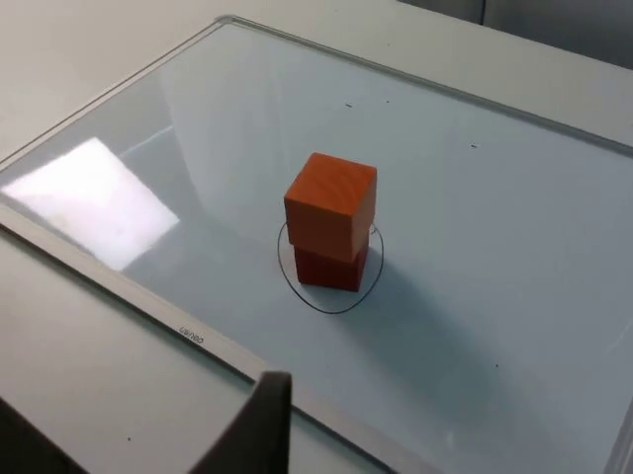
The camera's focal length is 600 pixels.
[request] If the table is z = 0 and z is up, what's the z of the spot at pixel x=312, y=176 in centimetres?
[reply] 10.9 cm
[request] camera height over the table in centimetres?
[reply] 38.1 cm
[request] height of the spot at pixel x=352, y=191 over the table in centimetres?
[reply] 10.9 cm
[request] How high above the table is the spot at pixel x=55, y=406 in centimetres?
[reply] 0.0 cm
